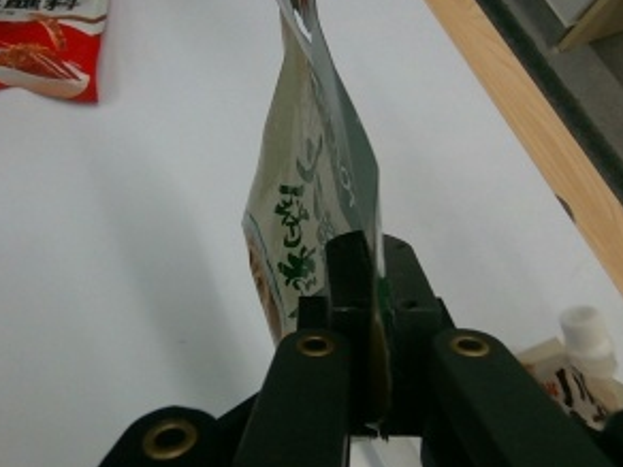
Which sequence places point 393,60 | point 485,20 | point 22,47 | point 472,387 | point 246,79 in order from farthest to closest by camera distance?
point 485,20 > point 393,60 > point 246,79 > point 22,47 > point 472,387

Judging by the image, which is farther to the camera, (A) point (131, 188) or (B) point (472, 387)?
(A) point (131, 188)

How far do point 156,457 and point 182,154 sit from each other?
0.33 m

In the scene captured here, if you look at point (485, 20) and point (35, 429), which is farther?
point (485, 20)

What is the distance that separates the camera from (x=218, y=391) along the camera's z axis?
0.30 m

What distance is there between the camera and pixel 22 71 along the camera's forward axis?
13.69 inches

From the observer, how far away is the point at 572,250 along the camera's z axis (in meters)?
0.40

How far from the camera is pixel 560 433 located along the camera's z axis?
0.05 meters

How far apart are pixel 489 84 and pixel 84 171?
398mm

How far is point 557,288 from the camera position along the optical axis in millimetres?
384

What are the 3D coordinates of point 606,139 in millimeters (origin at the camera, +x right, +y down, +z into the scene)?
(872, -277, 1340)

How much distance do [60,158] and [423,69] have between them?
0.33m

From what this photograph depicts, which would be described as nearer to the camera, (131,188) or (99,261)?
(99,261)

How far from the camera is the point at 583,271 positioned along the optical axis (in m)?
0.40

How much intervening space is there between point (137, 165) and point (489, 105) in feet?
1.07

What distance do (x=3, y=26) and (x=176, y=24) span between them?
0.424 feet

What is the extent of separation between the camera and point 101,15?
15.15 inches

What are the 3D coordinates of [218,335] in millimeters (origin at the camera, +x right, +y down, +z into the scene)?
(-63, 70, 316)

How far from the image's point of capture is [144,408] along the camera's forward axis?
0.952 ft

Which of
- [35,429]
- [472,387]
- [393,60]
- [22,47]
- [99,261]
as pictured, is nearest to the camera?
[472,387]

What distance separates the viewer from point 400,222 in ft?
1.24

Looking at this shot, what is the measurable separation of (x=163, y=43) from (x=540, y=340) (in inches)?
15.65

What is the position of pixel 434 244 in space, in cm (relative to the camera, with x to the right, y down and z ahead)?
(10.0, 0.9, 37.6)
